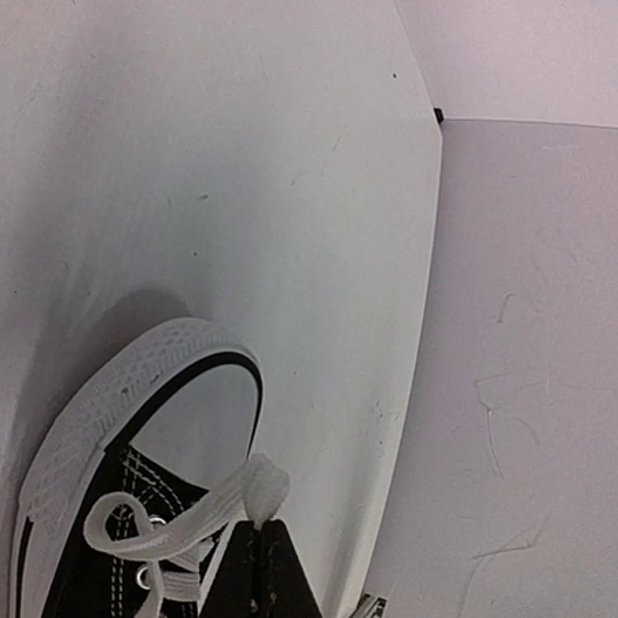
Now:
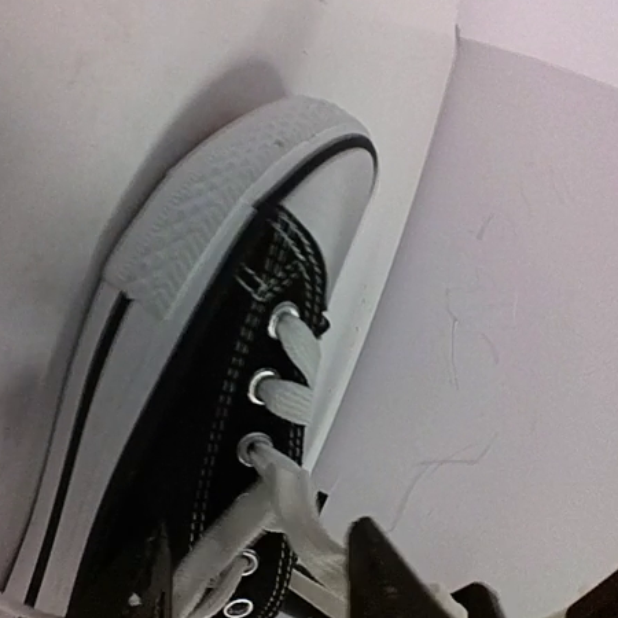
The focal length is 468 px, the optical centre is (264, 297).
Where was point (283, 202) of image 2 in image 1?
[131, 442]
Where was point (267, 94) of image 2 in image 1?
[154, 313]
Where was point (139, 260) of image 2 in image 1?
[35, 494]
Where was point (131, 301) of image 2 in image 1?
[32, 523]
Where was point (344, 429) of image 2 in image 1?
[393, 534]
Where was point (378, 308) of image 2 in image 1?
[409, 412]
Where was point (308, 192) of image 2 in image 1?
[154, 428]
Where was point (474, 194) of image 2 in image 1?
[487, 277]
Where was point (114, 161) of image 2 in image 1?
[5, 426]
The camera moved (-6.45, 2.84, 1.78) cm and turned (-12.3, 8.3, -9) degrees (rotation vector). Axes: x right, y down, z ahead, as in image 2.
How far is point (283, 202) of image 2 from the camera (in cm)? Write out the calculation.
In image 1: (131, 442)
Lens distortion: too large to triangulate
Depth ≈ 10.5 cm
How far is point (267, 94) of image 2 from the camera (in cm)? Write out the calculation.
In image 1: (154, 313)
Lens distortion: too large to triangulate
Depth ≈ 14.5 cm
